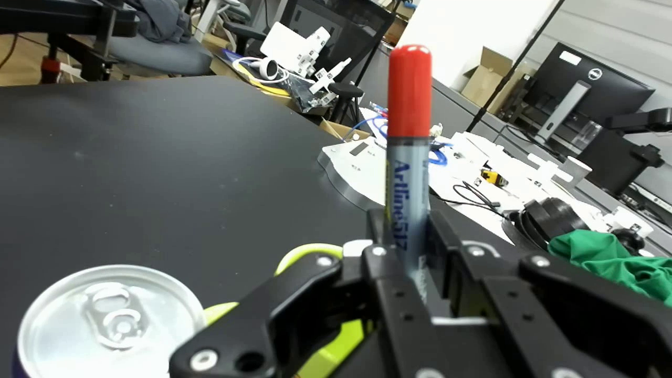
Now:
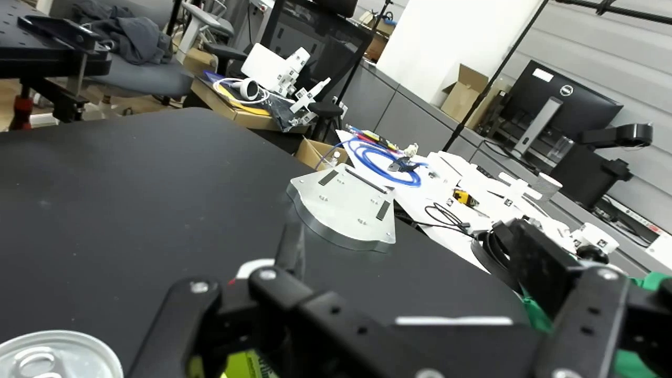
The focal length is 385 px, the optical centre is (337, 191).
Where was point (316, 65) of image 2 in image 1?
[334, 49]
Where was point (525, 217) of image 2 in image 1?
[555, 199]
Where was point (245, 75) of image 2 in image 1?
[265, 55]
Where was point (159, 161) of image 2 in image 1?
[190, 123]
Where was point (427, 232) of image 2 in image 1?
[456, 209]
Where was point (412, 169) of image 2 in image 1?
[438, 148]
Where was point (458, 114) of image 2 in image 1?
[480, 98]
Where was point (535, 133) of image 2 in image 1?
[560, 118]
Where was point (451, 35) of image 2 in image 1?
[474, 17]
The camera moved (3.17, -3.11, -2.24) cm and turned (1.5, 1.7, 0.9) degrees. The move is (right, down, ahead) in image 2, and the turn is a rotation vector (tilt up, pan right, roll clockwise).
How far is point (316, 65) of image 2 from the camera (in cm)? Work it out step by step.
In image 1: (334, 49)
Lens distortion: small
With the camera's turn undone = (334, 49) rotated by (-1.5, -1.7, -0.9) degrees = (321, 60)
Shift in x = 321 - 316 = 5 px, too small to triangulate
Estimated depth ≈ 203.9 cm
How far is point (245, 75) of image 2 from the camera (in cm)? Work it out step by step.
In image 1: (265, 55)
Lens distortion: small
With the camera's turn undone = (265, 55) rotated by (-1.5, -1.7, -0.9) degrees = (252, 67)
Shift in y = 67 - 75 = -8 px, too small to triangulate
Estimated depth ≈ 178.9 cm
